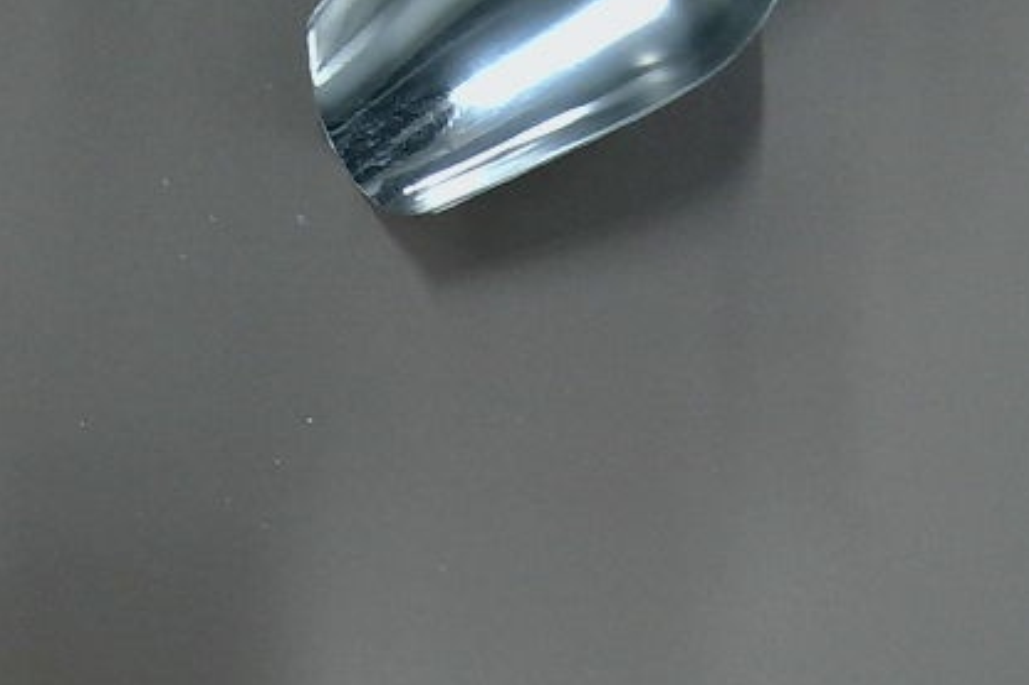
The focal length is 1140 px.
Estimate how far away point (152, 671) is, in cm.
35.0
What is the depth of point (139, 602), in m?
0.351
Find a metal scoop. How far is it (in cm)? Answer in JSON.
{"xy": [545, 53], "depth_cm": 32.8}
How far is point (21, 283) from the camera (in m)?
0.353
